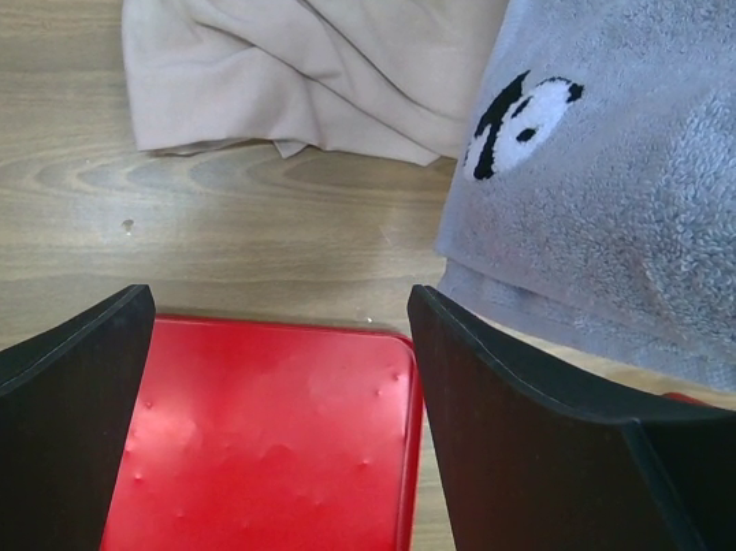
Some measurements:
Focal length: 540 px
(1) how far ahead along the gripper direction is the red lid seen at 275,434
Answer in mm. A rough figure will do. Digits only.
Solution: 31
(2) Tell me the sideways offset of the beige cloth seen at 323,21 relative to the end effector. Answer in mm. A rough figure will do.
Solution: 19 right
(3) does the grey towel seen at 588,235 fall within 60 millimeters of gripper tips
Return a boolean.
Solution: false
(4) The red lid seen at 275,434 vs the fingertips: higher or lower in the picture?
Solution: lower
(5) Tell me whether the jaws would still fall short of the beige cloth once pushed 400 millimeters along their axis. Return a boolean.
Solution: false
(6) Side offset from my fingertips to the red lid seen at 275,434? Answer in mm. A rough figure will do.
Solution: 9 left
